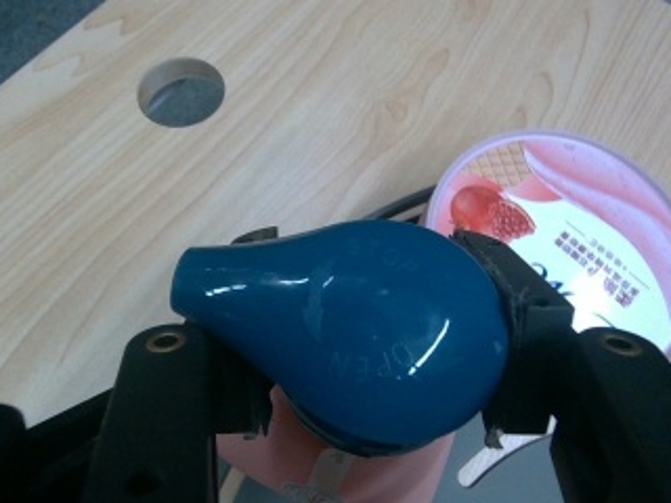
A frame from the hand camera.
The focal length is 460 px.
Measured from the camera, is the surface at (512,97) farther than the glossy blue teardrop cap located at (351,323)? Format: JSON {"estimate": true}
Measured from the camera, is the surface at (208,95) farther than the surface at (202,225)? Format: JSON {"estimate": true}
Measured from the camera, is the surface at (231,68) farther than the surface at (640,288)? Format: JSON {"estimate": true}
Depth estimate for the surface at (288,325), please. (in mm) Format: JSON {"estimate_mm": 76}
Estimate how far from the lens the surface at (422,239) is. (in mm) Format: JSON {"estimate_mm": 83}
